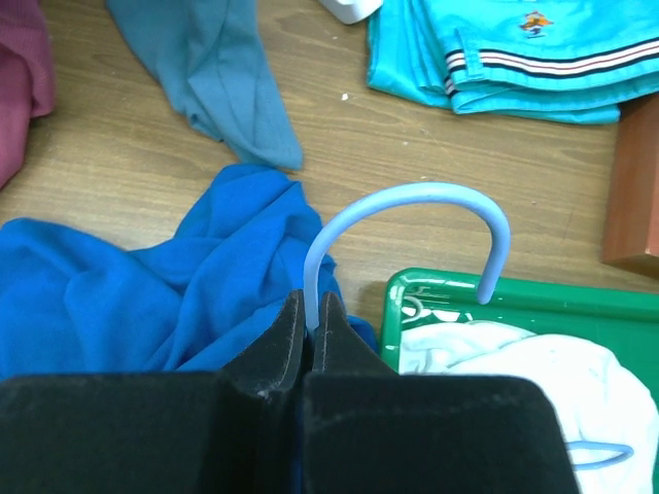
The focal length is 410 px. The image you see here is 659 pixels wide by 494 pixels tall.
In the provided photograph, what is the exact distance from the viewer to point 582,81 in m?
0.32

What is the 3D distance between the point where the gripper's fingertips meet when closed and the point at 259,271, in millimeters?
113

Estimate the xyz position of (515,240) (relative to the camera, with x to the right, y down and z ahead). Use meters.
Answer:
(0.153, -0.007, 0.335)

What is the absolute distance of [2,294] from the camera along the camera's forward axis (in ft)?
0.86

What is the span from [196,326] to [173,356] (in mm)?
22

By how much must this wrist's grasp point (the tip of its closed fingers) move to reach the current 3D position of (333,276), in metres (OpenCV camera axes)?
(0.007, -0.001, 0.137)

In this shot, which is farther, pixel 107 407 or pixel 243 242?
pixel 243 242

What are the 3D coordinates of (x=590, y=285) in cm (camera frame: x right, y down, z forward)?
(21.5, 3.0, 33.4)

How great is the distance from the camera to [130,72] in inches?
13.07

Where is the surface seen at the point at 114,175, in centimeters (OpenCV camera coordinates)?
(-17.1, -5.8, 31.6)

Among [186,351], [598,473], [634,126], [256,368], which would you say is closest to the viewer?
[256,368]

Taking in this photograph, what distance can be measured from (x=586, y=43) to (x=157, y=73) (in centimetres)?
35.1

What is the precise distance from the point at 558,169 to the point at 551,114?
47 millimetres

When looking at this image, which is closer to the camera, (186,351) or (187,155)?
(186,351)

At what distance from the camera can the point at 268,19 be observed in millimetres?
351

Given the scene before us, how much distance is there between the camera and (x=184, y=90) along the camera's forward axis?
30.9cm

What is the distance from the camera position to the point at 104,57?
13.10 inches

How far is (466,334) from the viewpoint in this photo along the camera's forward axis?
0.31 metres

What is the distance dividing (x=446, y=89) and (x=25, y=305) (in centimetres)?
35.0

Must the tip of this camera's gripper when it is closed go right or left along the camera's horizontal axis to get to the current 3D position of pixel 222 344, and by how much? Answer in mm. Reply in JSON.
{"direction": "left", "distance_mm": 55}

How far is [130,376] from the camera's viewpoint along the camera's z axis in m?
0.04

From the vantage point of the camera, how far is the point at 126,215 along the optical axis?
12.26 inches

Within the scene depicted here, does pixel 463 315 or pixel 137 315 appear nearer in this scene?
pixel 137 315

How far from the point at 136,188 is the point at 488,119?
11.82 inches

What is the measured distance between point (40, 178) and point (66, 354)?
146mm

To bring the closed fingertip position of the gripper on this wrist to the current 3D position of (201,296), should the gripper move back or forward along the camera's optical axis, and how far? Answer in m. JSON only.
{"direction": "forward", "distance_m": 0.105}

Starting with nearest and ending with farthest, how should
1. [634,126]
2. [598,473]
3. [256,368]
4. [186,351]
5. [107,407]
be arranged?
[107,407], [256,368], [186,351], [598,473], [634,126]
